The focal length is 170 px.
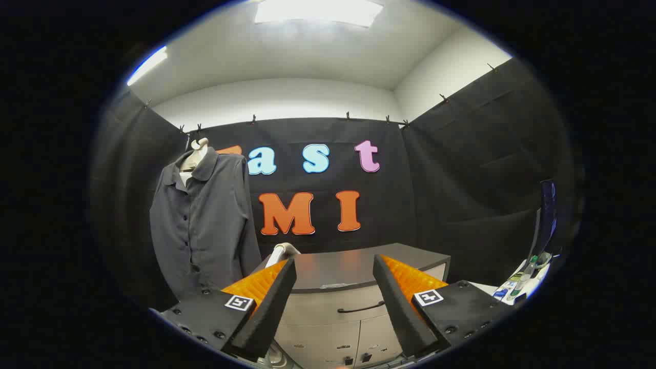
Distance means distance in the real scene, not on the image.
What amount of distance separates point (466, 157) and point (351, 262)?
3.418 ft

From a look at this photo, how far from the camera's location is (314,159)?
1.275 meters

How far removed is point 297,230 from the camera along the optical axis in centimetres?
117.1

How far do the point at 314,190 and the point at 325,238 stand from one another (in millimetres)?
412

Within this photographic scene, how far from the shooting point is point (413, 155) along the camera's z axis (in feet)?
4.521

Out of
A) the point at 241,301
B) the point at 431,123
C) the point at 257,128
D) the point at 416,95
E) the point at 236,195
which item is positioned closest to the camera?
the point at 241,301

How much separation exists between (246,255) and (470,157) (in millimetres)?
1323

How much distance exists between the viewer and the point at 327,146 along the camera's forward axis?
1.314m

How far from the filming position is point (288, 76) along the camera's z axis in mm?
1951

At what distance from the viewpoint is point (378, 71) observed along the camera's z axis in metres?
1.850

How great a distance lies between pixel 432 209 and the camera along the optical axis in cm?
117.3

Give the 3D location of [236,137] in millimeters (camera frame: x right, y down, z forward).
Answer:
(-846, -542, 1221)

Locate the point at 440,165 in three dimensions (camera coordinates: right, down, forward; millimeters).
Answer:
(824, -228, 1086)

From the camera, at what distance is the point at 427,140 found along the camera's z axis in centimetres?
120.1

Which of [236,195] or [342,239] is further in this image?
[342,239]

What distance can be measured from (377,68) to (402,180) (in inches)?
80.48

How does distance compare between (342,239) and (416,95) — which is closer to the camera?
(342,239)
